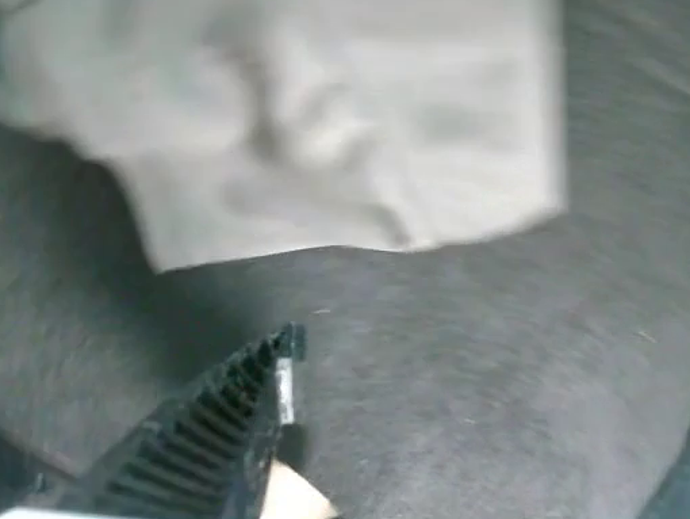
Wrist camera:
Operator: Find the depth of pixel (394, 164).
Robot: around 22.1 centimetres
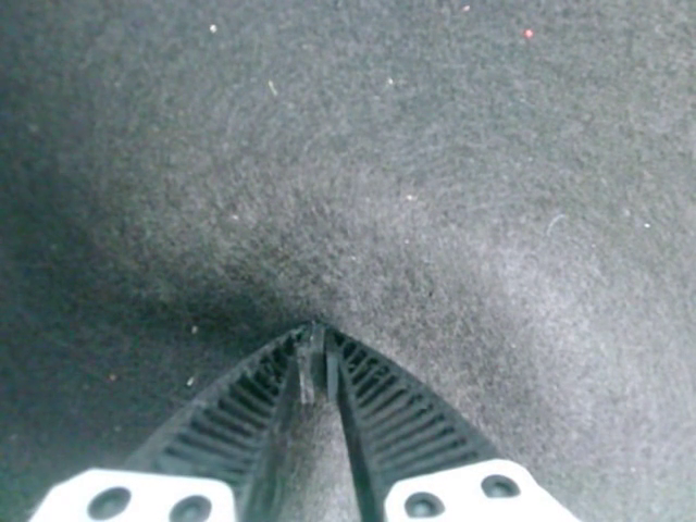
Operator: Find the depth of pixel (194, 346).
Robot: around 13.1 centimetres
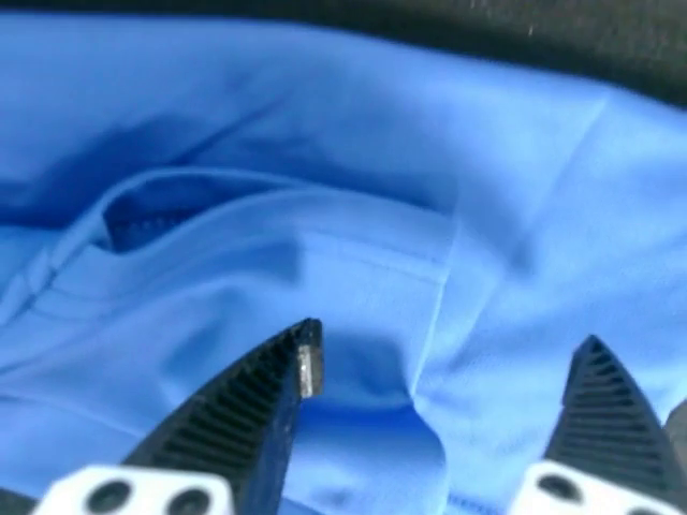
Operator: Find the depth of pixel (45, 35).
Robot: around 14.7 centimetres
